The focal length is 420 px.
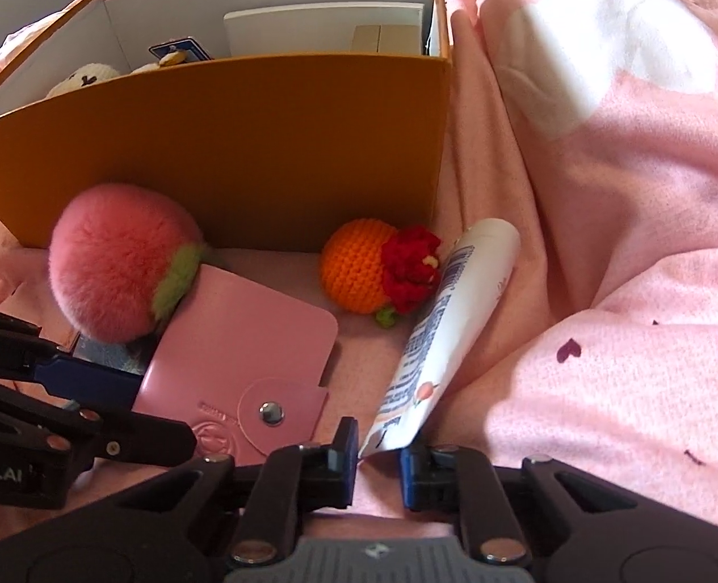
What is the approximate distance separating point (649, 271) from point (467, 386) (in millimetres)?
88

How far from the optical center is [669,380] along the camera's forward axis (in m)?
0.100

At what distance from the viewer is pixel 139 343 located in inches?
7.65

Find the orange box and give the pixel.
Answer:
[250,133]

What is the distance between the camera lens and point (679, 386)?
9.6cm

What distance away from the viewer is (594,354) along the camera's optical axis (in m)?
0.125

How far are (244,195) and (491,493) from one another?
6.49 inches

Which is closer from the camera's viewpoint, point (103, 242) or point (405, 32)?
point (103, 242)

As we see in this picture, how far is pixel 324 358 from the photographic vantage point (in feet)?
0.603

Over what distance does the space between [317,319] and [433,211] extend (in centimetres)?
7.2

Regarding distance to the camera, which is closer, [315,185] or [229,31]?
[315,185]

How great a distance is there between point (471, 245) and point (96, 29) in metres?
0.378

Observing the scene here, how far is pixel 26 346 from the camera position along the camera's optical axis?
0.138m

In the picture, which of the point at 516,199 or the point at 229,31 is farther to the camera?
the point at 229,31

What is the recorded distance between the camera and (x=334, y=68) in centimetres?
13.0

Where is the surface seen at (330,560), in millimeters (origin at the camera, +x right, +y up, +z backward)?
(-4, -37, -50)

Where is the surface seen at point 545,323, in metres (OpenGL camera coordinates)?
(0.085, -0.014, -0.182)

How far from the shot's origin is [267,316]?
184mm

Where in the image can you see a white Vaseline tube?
(443,336)
